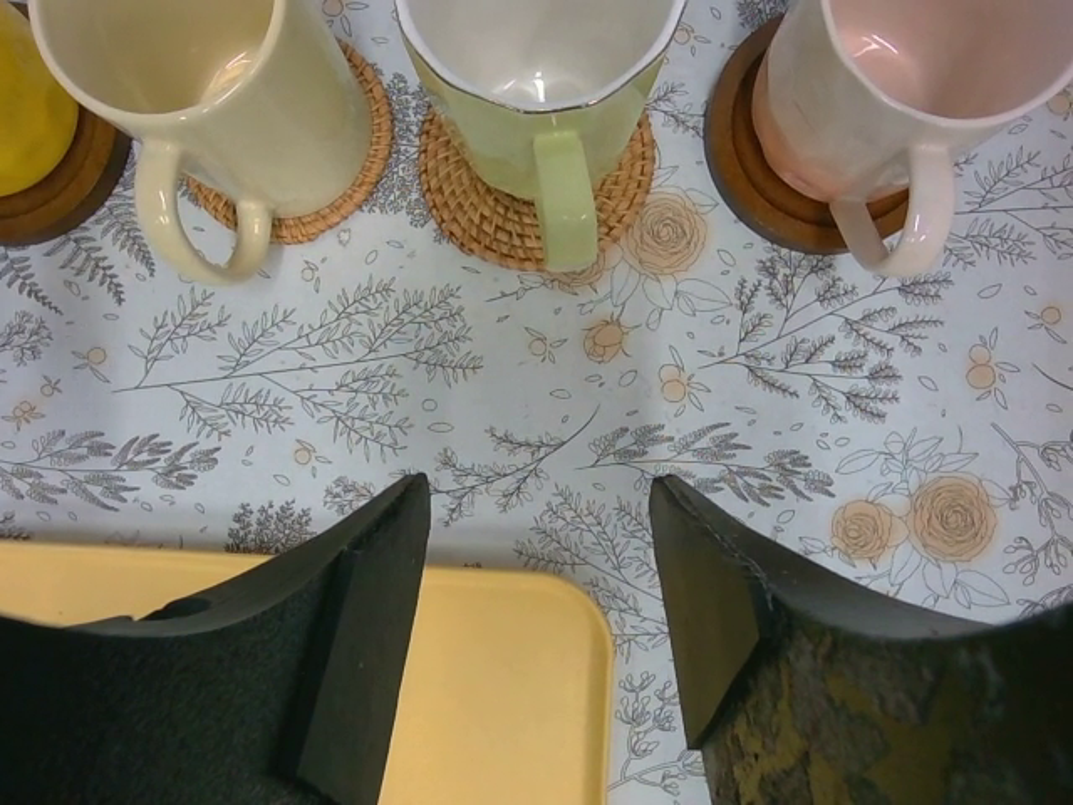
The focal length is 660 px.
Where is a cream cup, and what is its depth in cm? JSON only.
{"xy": [202, 84], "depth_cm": 28.1}
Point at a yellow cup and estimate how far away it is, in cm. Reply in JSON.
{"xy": [31, 119], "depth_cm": 26.6}
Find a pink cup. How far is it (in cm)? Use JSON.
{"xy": [906, 84], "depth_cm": 28.2}
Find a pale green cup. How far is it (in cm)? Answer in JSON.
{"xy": [537, 67], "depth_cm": 28.2}
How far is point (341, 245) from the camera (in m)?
0.30
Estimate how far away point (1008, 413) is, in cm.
29.2
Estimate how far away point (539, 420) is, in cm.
29.5
